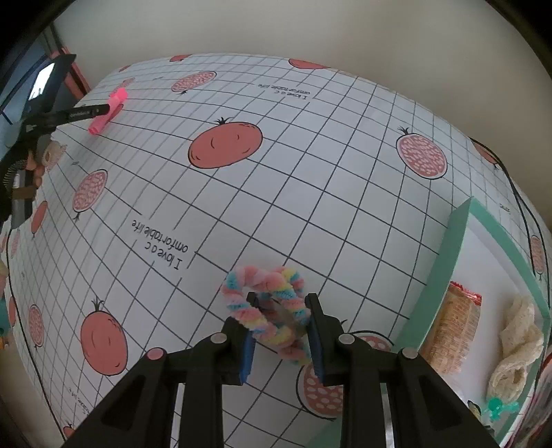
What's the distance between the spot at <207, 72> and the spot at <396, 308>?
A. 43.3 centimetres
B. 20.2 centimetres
A
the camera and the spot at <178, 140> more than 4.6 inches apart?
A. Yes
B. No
A
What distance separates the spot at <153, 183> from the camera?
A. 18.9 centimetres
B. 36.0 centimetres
A
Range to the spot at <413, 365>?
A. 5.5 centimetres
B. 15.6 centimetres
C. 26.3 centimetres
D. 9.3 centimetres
A
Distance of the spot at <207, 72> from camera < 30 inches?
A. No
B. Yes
B
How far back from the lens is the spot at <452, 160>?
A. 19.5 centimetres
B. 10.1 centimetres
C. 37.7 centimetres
A
